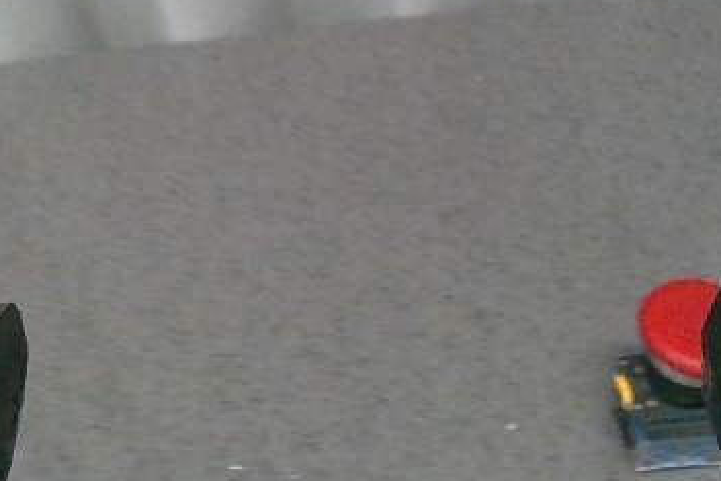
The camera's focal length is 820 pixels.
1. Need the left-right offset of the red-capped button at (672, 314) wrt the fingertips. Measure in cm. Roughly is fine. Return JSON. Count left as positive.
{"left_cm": -13}
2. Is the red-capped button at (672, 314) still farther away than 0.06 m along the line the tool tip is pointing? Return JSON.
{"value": true}
